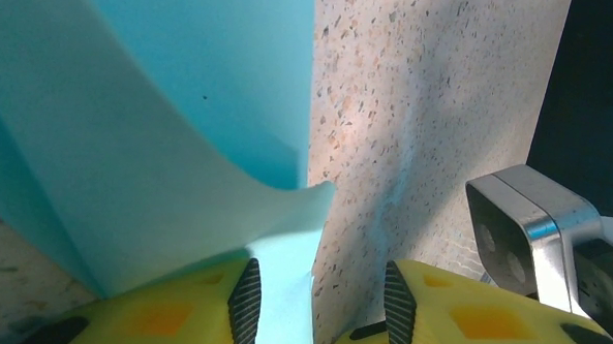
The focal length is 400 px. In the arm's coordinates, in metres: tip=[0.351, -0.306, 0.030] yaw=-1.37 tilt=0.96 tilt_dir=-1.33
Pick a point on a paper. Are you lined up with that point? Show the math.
Paper: pixel (103, 176)
Where the gripper would land if lowered straight down: (279, 254)
Offset right in the image ~ -0.034 m
Offset up in the image ~ 0.039 m
Image right, in the arm's axes = (cos(yaw), sin(yaw)) = (cos(-1.37), sin(-1.37)) = (0.199, -0.980)
Image up, in the arm's axes = (-sin(yaw), cos(yaw)) = (0.980, 0.199)
Move = offset right * image right + offset up * image up = -0.034 * (0.199, -0.980) + 0.039 * (0.980, 0.199) = (0.031, 0.041) m
New position = tip + move = (0.351, -0.306) + (0.031, 0.041) = (0.382, -0.265) m
Length of the move = sqrt(0.031**2 + 0.041**2) = 0.051 m
Lined up (within 0.02 m)? 0.051 >= 0.02, so no
